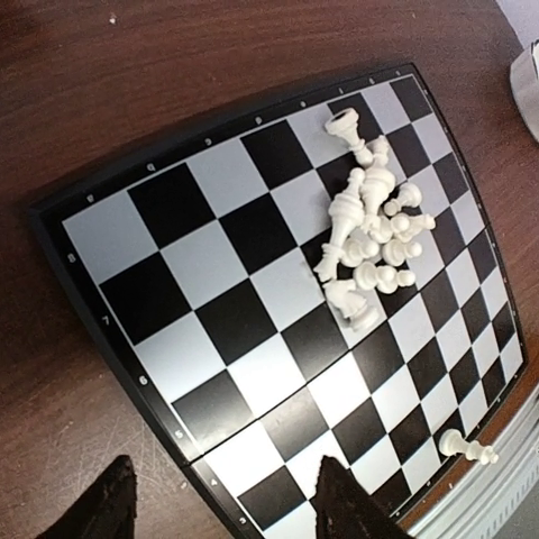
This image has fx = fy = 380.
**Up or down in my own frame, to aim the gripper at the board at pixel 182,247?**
up

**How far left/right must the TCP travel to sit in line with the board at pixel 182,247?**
2.1 cm to the left

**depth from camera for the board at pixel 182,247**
17.3 cm

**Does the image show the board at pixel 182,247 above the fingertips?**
yes

